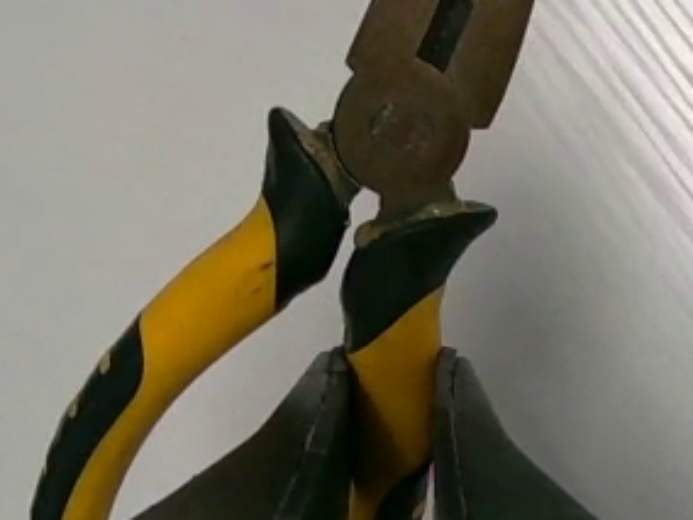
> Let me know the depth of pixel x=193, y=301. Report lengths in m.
Pixel x=193, y=301 sits 0.134m from the camera.
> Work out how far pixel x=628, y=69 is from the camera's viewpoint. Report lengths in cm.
In camera coordinates, pixel x=628, y=69 has a depth of 24.3cm.
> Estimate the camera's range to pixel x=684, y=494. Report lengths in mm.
The estimated depth of pixel x=684, y=494 from the camera is 240mm.
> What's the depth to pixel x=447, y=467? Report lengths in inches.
Pixel x=447, y=467 is at a depth of 3.9in.
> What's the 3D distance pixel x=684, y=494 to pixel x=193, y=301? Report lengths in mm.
Taking depth into account, pixel x=684, y=494 and pixel x=193, y=301 are 161mm apart.
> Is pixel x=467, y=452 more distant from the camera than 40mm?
Yes
